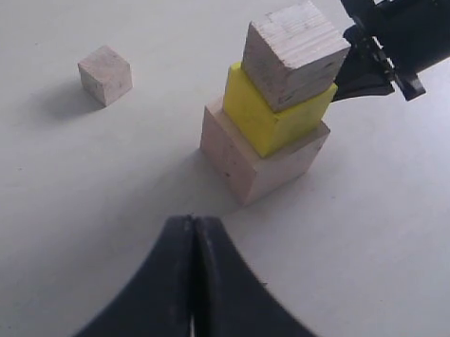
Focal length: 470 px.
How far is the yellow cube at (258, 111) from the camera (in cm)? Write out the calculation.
Real span ≈ 8.1 cm
Opposite edges: (223, 104), (318, 125)
Span in the image = √((318 - 223)² + (125 - 104)²) = 97 px
Depth = focal length · real span / span in the image = 470 · 8.1 / 97 = 39.2 cm
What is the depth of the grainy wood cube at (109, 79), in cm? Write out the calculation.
Real span ≈ 5.2 cm
Opposite edges: (91, 54), (120, 95)
Span in the image = √((120 - 91)² + (95 - 54)²) = 50 px
Depth = focal length · real span / span in the image = 470 · 5.2 / 50 = 48.9 cm
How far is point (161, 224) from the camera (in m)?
0.437
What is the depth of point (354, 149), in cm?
49.2
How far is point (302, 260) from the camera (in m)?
0.427
